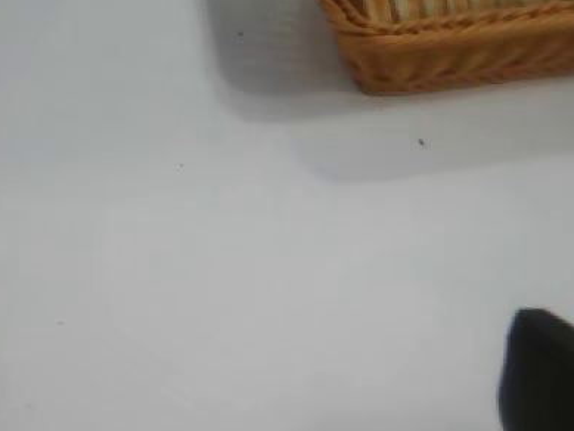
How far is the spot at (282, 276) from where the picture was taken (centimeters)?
37.8 cm

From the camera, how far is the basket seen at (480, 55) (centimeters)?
40.9 cm

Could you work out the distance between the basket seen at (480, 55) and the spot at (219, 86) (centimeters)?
14.9 cm

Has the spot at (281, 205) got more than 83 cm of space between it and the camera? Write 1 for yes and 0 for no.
0

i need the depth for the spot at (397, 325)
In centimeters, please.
36.4 cm

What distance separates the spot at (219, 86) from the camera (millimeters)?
449 mm

